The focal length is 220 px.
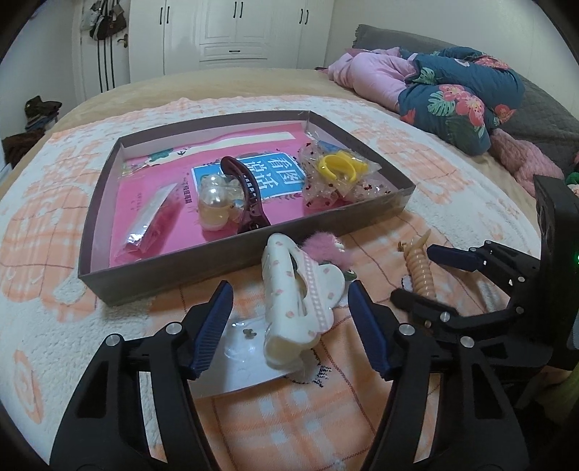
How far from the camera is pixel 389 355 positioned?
6.4 cm

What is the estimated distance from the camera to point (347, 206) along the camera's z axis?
0.161 m

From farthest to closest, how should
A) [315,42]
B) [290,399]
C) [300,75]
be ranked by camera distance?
[315,42] → [300,75] → [290,399]

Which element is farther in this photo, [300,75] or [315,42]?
[315,42]

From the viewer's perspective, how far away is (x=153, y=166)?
23.3 centimetres

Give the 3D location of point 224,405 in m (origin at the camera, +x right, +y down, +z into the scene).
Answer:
(-0.034, 0.092, 0.087)

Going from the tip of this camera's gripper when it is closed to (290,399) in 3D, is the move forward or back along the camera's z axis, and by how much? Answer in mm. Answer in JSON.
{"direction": "back", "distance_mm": 35}

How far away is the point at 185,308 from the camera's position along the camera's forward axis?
0.126 meters

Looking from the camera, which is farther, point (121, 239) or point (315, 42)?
point (315, 42)

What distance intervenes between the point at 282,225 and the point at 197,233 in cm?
7.8

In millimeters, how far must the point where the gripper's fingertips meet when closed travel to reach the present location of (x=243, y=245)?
38

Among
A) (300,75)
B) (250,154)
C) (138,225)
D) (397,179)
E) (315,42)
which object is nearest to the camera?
(138,225)

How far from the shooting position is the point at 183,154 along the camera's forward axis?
0.257 metres

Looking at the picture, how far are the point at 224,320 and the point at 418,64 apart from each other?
2.972 feet

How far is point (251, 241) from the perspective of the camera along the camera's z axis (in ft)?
0.449

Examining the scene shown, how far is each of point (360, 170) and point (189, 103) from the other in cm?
42.9

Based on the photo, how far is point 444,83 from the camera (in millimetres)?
501

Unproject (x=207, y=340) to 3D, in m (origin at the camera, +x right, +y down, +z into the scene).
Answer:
(-0.032, 0.044, 0.077)

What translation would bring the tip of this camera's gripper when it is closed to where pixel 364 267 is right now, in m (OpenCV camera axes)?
(0.061, -0.006, 0.040)

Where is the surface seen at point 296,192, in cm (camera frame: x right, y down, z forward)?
(0.8, -3.9, 22.4)

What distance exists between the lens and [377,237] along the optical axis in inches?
7.75

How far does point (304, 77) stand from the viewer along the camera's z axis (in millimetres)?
1042

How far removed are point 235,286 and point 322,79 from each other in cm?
134.5

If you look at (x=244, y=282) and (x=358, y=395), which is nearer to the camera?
(x=358, y=395)

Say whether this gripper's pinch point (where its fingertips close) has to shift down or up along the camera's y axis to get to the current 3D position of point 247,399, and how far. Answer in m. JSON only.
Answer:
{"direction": "down", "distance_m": 0.055}

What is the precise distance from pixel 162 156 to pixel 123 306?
0.687 ft

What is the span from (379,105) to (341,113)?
1.294 feet
